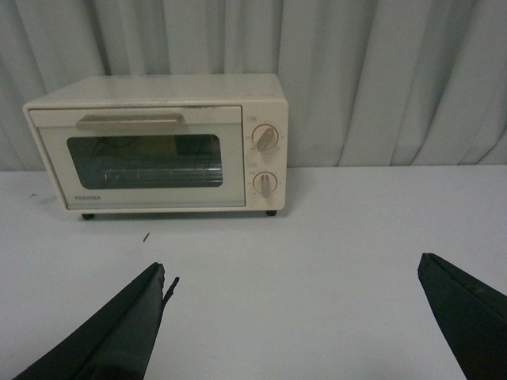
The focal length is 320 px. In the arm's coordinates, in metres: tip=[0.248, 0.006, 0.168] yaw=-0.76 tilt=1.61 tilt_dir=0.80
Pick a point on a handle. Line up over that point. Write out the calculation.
Handle: pixel (92, 122)
Going straight down, the gripper lands: below the picture
Error right in the picture ≈ -0.225 m
Error up in the picture ≈ 0.338 m
Picture right, in the arm's axes = (cos(yaw), sin(yaw)) = (cos(-0.76), sin(-0.76)) = (0.725, -0.689)
Picture up, in the arm's axes = (-sin(yaw), cos(yaw)) = (0.689, 0.725)
Move = error right × picture right + error up × picture up = -0.225 × (0.725, -0.689) + 0.338 × (0.689, 0.725) = (0.070, 0.400) m
New position = tip + move = (0.248, 0.006) + (0.070, 0.400) = (0.318, 0.406) m
Distance to move = √(0.070² + 0.400²) = 0.406 m
Lined up already (within 0.02 m)? 0.406 ≥ 0.02, so no
